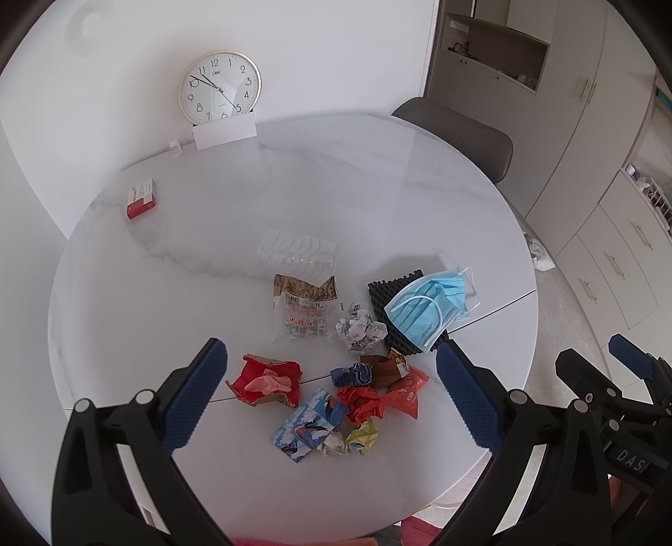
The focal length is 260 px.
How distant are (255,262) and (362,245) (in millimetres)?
188

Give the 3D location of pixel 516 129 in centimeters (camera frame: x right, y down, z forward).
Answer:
(137.8, -107.7, 134.3)

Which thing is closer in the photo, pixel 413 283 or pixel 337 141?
pixel 413 283

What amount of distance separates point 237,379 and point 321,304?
0.520ft

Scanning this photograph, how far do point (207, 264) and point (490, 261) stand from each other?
0.532 metres

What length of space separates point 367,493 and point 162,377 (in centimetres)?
33.1

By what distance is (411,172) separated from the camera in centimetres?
59.0

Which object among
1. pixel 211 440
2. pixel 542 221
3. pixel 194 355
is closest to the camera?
pixel 211 440

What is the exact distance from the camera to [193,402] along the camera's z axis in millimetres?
75

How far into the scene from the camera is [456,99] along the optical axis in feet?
5.938

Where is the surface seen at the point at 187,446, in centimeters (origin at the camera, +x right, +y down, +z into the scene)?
(-19.9, 23.7, 25.5)

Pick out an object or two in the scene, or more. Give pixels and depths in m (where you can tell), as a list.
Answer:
- blue face mask (429,309): 0.352 m
- clear snack wrapper (305,311)
- blue patterned carton (309,424): 0.261 m
- torn red box (267,380): 0.292 m
- clear plastic tray (296,252)
- crumpled white paper ball (361,330): 0.312 m

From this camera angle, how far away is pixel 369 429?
27.7 cm

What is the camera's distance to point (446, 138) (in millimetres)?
744

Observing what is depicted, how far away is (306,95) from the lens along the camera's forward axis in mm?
700

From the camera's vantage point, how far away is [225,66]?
51.4 cm

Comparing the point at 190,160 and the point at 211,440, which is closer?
the point at 211,440

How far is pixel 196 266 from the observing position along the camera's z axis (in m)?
0.416
